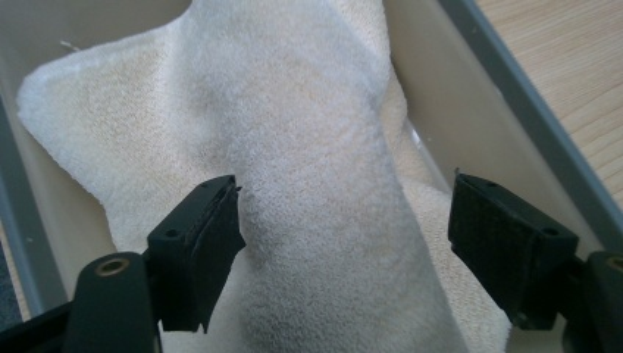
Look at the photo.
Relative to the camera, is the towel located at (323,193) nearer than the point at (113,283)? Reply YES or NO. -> NO
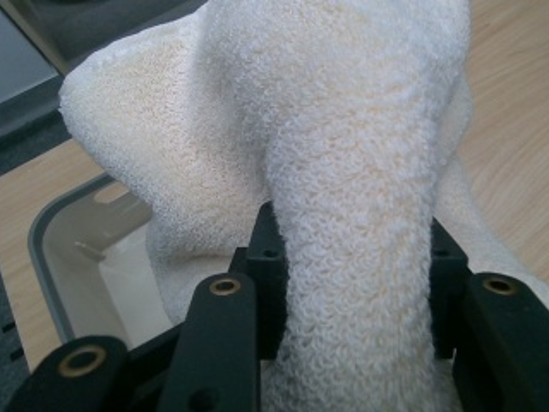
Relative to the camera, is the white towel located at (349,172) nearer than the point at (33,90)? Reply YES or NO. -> YES
